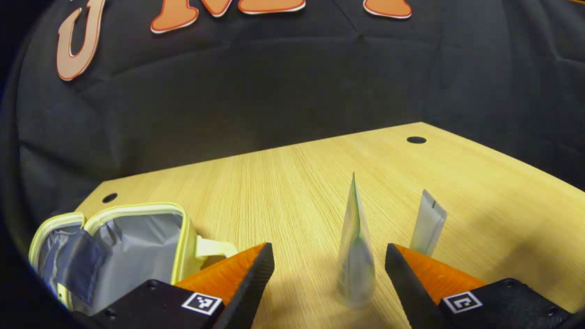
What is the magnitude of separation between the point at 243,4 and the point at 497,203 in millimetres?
214

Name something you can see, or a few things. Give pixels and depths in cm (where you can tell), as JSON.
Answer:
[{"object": "small pale-yellow suitcase", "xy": [120, 243]}, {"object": "black cloth wall", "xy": [301, 81], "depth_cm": 16.0}, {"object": "whitish tube", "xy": [355, 247]}, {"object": "wooden table", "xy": [301, 178], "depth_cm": 14.3}]

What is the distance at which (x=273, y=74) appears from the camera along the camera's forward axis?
15.3 centimetres

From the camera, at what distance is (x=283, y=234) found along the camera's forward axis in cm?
9.8

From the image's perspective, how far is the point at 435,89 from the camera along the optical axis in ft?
0.597

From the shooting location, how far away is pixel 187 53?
12.8cm

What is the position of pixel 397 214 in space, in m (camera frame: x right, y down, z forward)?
(0.049, 0.028, 0.096)

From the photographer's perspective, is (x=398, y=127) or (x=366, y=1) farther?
(x=398, y=127)

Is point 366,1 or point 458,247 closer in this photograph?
point 458,247

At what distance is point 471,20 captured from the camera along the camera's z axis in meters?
0.138

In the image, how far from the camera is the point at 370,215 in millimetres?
100

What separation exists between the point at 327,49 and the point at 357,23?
0.121ft

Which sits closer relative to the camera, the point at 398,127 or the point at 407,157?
the point at 407,157

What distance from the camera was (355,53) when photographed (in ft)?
0.499

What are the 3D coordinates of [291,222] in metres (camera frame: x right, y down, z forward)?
(-0.001, 0.032, 0.105)

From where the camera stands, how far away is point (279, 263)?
82 millimetres

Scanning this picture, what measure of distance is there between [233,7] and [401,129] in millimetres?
191

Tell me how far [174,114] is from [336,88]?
13.2 cm
